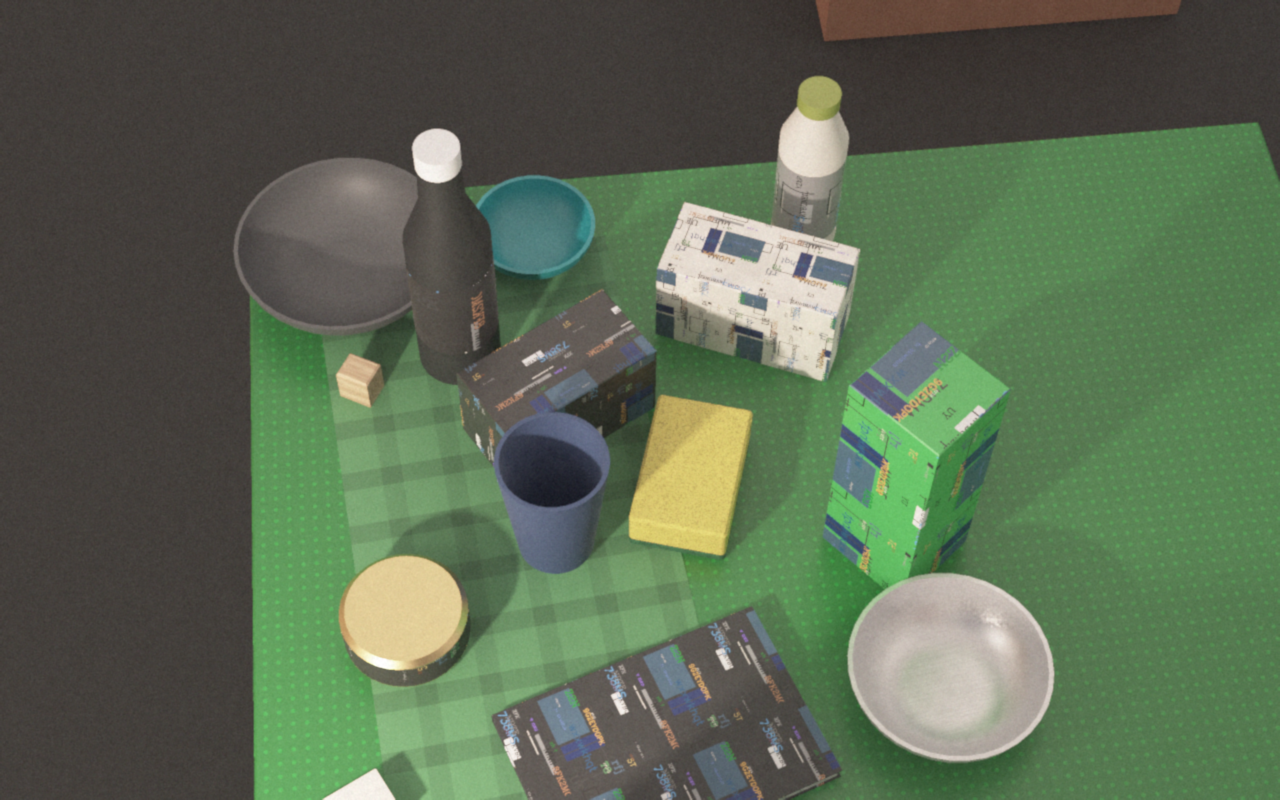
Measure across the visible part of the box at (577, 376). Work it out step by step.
Actual span ≈ 14.0 cm
Opposite edges: (472, 438), (645, 338)
Apparent span = √((645 − 472)² + (438 − 338)²) = 200 px
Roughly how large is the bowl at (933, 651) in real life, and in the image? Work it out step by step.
Actual span ≈ 13.0 cm
Opposite edges: (878, 595), (1021, 739)
Apparent span = √((1021 − 878)² + (739 − 595)²) = 203 px
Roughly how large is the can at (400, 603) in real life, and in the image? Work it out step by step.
Actual span ≈ 8.9 cm
Opposite edges: (389, 556), (421, 684)
Apparent span = √((421 − 389)² + (684 − 556)²) = 132 px
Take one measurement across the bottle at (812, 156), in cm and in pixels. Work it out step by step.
Actual span ≈ 4.8 cm
Opposite edges: (778, 151), (845, 161)
Apparent span = √((845 − 778)² + (161 − 151)²) = 68 px
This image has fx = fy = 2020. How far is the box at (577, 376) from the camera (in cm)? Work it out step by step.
Distance = focal length × actual span ÷ apparent span = 2020 × 14.0 ÷ 200 = 141.4 cm
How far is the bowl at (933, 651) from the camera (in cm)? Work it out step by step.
Distance = focal length × actual span ÷ apparent span = 2020 × 13.0 ÷ 203 = 129.4 cm
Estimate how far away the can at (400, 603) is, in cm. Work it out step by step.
Distance = focal length × actual span ÷ apparent span = 2020 × 8.9 ÷ 132 = 136.2 cm
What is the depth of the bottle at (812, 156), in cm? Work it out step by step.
Distance = focal length × actual span ÷ apparent span = 2020 × 4.8 ÷ 68 = 142.6 cm
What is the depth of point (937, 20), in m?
2.556
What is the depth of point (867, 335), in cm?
149.0
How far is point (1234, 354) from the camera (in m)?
1.483
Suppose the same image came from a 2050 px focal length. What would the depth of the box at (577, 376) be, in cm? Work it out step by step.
Distance = focal length × actual span ÷ apparent span = 2050 × 14.0 ÷ 200 = 143.5 cm
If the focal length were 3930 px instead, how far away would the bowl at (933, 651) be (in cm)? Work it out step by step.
Distance = focal length × actual span ÷ apparent span = 3930 × 13.0 ÷ 203 = 251.7 cm
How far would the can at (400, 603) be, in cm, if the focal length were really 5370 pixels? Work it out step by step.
Distance = focal length × actual span ÷ apparent span = 5370 × 8.9 ÷ 132 = 362.1 cm
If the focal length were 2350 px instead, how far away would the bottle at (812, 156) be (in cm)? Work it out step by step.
Distance = focal length × actual span ÷ apparent span = 2350 × 4.8 ÷ 68 = 165.9 cm
